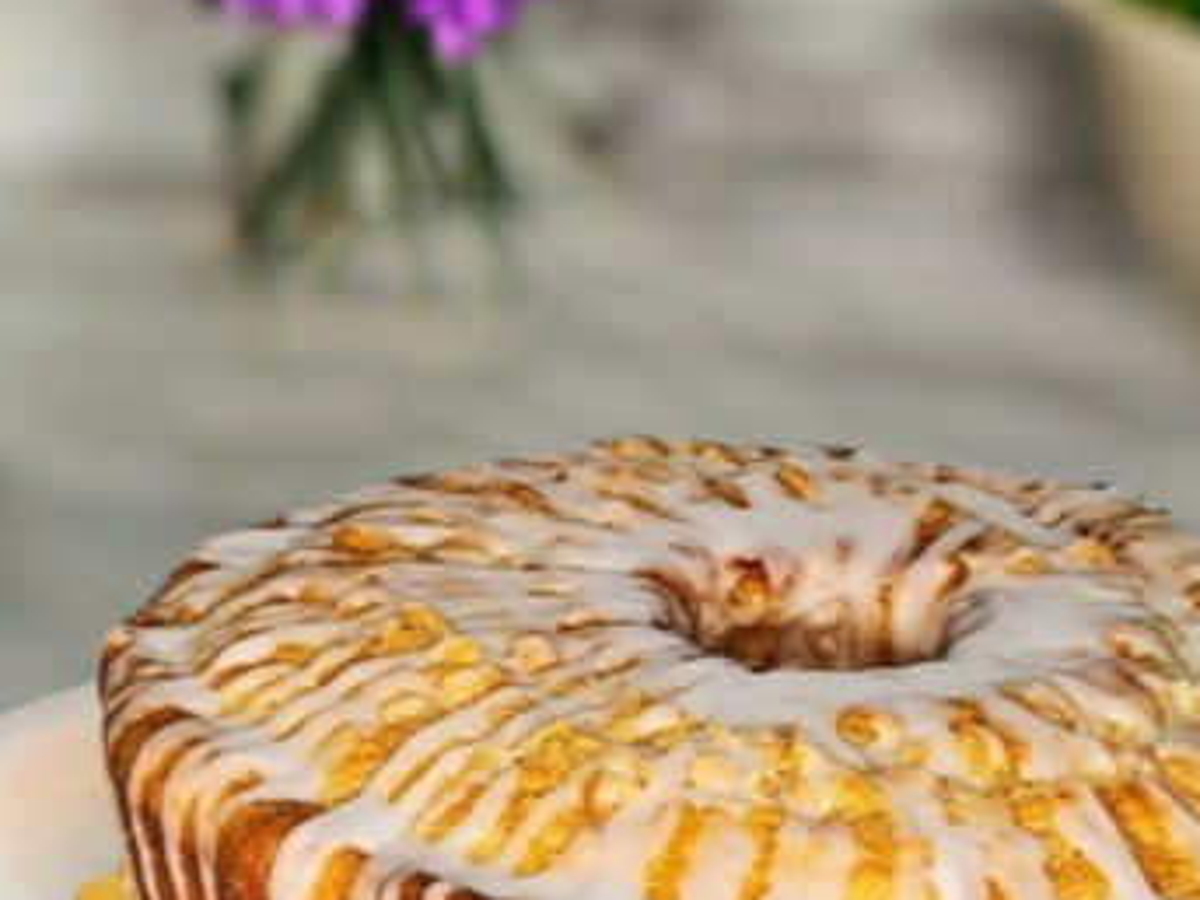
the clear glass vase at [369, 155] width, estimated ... 9 centimeters.
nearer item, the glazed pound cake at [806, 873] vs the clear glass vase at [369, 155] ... The glazed pound cake.
